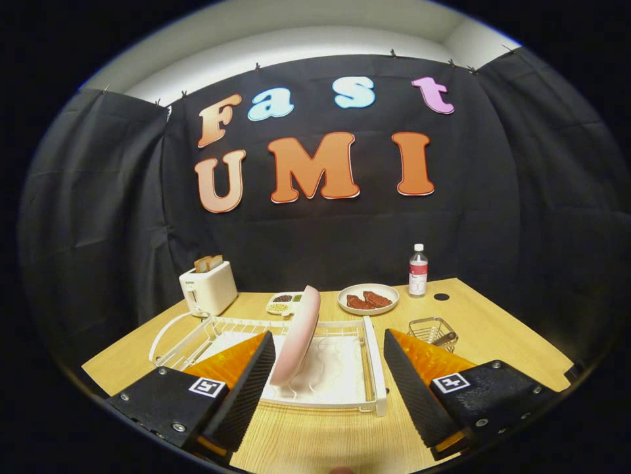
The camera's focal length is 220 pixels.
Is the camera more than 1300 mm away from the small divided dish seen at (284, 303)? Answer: no
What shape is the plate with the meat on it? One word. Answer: Round
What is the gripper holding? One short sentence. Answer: The gripper is open and does not appear to be holding anything.
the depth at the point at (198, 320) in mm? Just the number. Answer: 569
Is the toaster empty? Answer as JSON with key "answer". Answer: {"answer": "no"}
